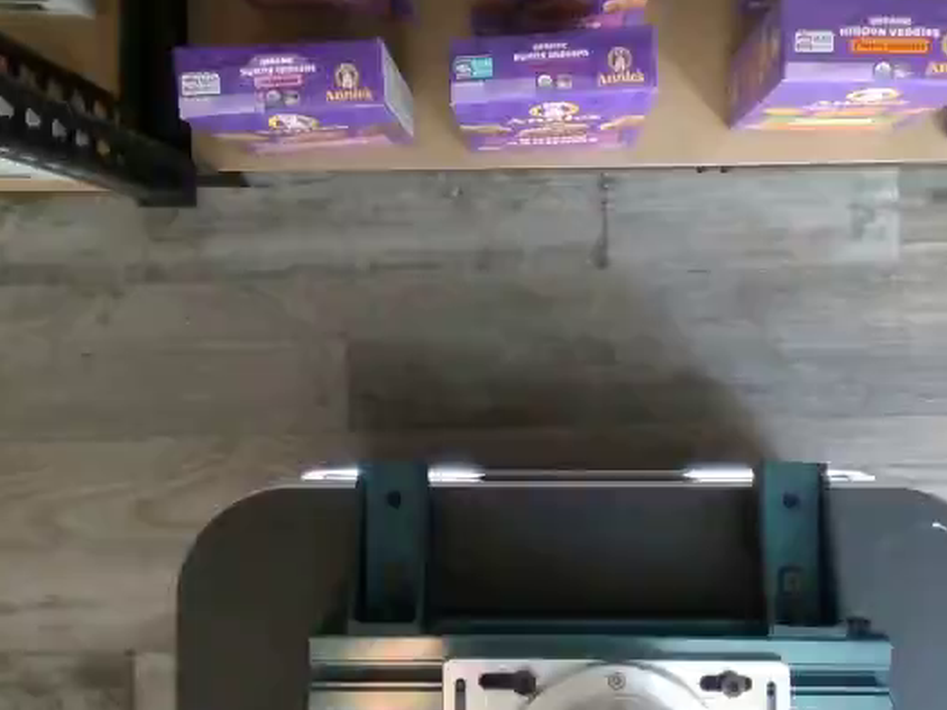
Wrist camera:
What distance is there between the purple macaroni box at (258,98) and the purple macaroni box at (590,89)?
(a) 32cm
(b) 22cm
(b) 22cm
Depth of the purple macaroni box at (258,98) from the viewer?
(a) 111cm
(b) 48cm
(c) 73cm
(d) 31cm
(c) 73cm
